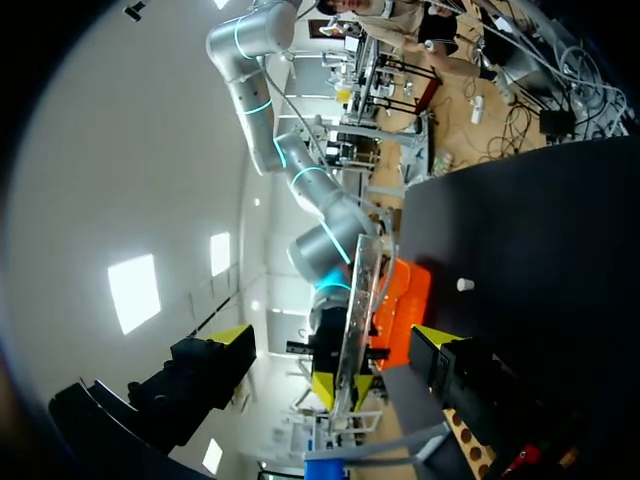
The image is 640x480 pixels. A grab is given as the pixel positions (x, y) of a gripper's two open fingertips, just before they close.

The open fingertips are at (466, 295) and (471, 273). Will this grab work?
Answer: Yes

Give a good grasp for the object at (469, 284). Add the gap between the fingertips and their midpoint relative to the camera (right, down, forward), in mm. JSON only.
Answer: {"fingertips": [[468, 296], [470, 273]], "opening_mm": 41, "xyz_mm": [243, 60, 313]}

